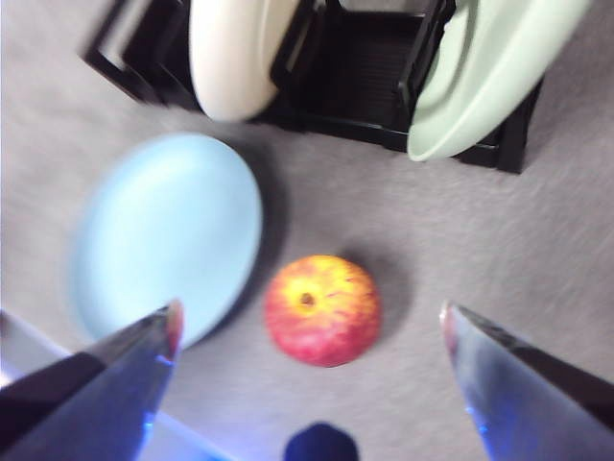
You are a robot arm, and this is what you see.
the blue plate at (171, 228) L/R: left
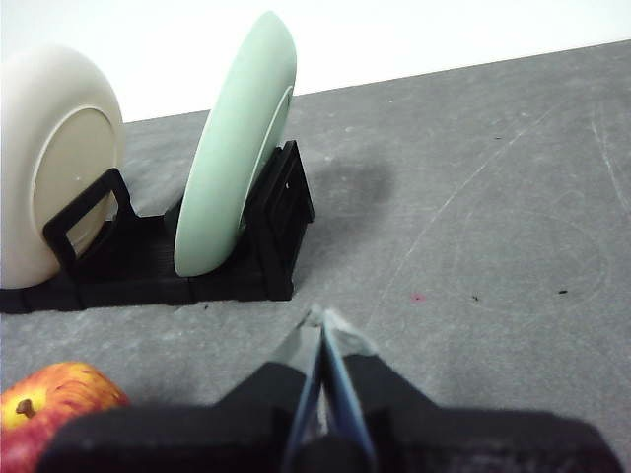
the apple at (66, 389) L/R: left
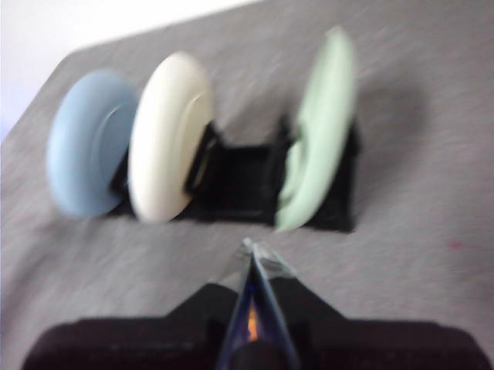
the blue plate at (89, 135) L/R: left
